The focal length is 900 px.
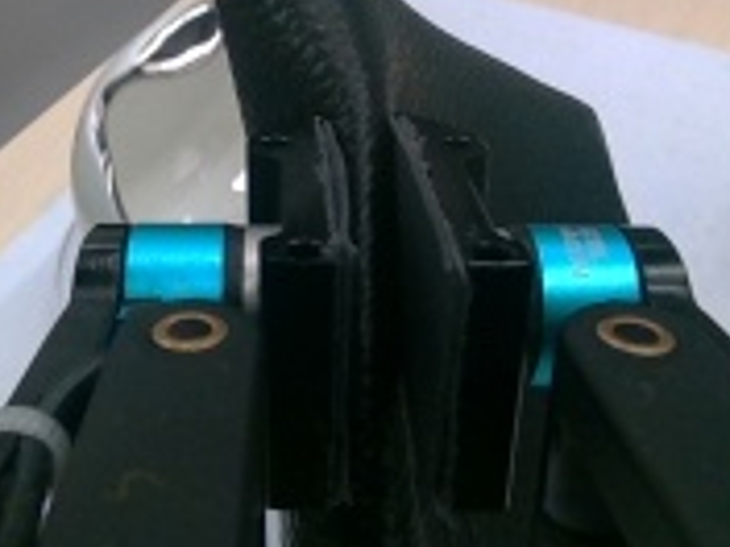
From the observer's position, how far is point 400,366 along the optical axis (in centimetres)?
10.2

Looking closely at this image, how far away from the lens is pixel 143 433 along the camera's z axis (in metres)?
0.06

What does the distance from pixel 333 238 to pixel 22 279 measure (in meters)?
0.34

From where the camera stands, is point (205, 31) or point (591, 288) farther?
point (205, 31)

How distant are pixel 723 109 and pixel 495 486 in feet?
1.29

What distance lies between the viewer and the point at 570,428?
0.08m

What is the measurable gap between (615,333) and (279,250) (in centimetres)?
3.1

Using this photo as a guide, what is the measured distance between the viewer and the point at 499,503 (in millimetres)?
92

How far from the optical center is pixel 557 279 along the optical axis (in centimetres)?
8.5

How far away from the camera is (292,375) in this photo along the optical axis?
87 mm

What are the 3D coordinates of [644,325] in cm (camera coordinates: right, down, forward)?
(2.3, 0.4, 7.9)

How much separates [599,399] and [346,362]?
0.03 meters

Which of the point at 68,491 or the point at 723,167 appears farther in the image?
the point at 723,167

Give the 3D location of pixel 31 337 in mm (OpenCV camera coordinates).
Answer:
(-139, 27, 368)

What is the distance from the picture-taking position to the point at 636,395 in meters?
0.07

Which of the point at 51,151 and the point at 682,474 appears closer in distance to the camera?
the point at 682,474

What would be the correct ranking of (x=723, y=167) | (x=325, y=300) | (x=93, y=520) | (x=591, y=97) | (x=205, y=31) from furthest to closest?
(x=591, y=97) > (x=723, y=167) > (x=205, y=31) > (x=325, y=300) > (x=93, y=520)

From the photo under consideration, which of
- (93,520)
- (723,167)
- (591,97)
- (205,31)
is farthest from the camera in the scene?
(591,97)

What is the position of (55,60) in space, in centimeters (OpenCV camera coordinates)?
(-55.9, -38.5, 155.5)

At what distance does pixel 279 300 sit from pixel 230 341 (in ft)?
0.04

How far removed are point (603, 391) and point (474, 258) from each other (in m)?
0.02

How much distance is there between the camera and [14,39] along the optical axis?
1.60 m

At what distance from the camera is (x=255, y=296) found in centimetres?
8.7
